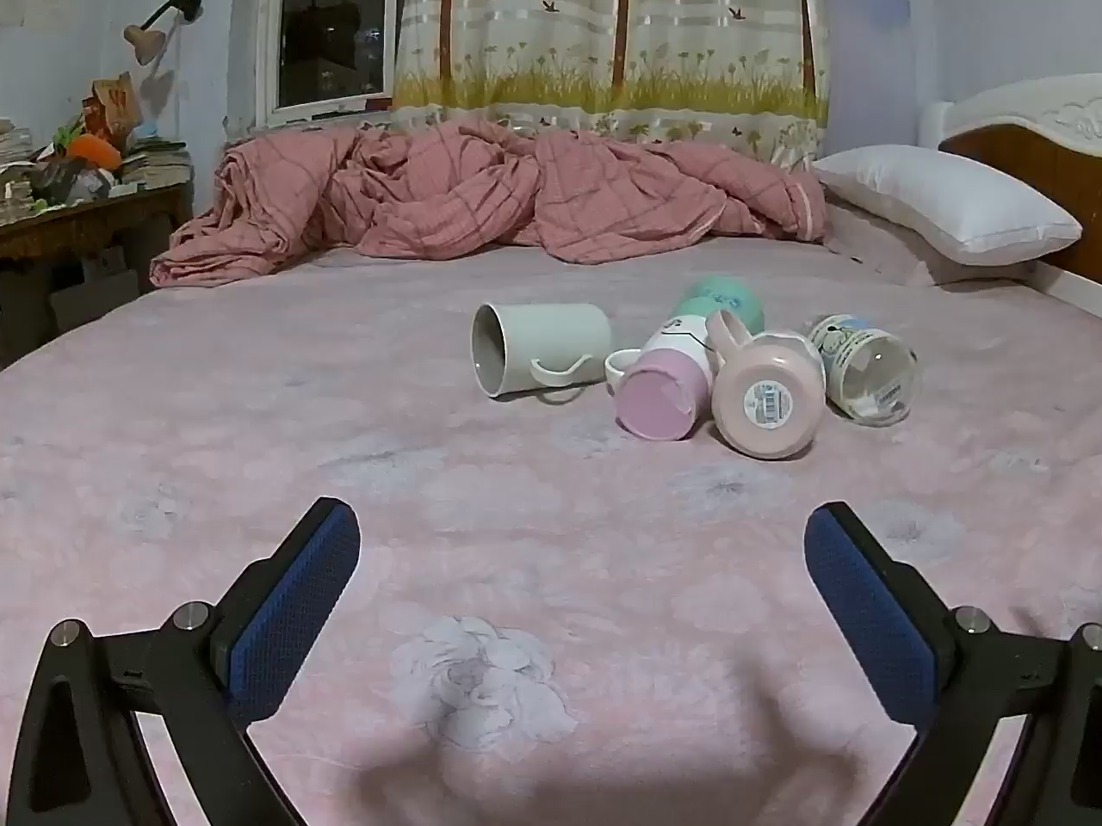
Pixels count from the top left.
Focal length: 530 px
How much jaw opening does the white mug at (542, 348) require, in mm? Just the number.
77
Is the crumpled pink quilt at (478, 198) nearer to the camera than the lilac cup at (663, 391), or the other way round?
lilac cup
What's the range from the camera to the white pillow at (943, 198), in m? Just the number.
0.817
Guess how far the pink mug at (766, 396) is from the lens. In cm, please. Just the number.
35.3
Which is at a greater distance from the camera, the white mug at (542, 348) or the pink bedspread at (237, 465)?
white mug
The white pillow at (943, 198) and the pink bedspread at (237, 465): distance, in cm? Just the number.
114.3
